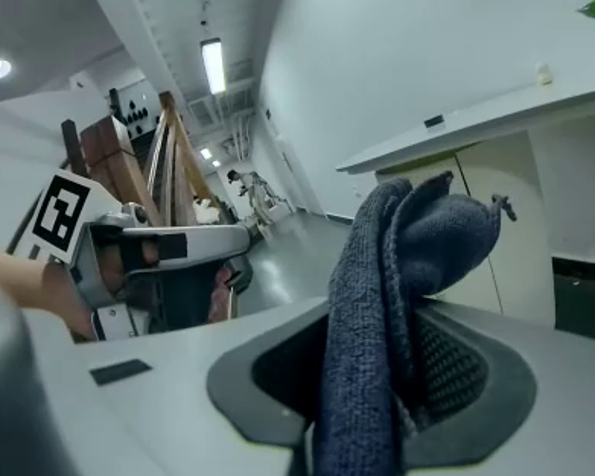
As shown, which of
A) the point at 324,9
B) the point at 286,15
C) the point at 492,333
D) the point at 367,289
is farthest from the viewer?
the point at 286,15

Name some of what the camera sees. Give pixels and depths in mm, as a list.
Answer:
- cloth [375,317]: 81 mm

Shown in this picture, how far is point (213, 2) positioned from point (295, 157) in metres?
1.958

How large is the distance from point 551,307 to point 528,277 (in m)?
0.223

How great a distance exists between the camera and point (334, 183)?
221.5 cm

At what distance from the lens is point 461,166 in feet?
0.990

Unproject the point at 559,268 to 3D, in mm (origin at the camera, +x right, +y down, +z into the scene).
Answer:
(947, 182, 527)

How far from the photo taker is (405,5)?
1.748ft

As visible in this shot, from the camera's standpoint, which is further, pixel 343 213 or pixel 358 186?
pixel 343 213

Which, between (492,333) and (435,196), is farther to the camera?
(435,196)

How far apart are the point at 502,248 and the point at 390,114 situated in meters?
0.927

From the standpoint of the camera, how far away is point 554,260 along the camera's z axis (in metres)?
0.533

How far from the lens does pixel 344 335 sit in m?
0.082

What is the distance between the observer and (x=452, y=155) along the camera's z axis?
11.84 inches

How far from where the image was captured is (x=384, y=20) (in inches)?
26.17

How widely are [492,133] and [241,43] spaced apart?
3.134m

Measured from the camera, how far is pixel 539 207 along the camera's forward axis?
0.998ft

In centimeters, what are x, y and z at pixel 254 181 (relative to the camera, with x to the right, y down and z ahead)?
(-83.0, -103.5, 442.1)
